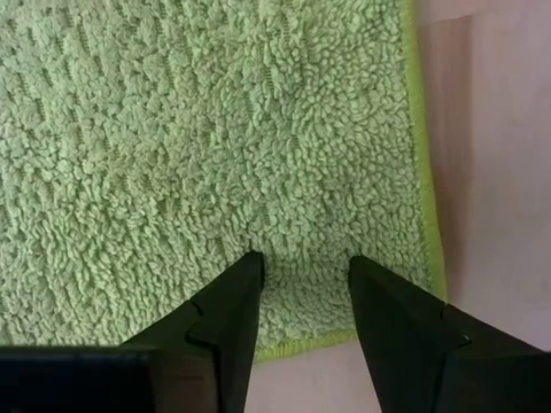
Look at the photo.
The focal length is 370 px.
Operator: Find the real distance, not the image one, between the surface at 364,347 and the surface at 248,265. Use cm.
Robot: That's roughly 3.6 centimeters.
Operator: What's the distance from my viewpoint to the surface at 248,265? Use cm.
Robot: Its depth is about 9.5 centimeters.
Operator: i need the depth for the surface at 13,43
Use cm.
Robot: Around 8.9 centimeters.
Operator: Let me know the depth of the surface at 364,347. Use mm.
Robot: It's about 94 millimeters away.
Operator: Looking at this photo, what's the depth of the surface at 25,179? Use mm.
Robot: Close to 95 millimeters.
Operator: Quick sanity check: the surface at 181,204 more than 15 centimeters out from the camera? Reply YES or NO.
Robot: NO
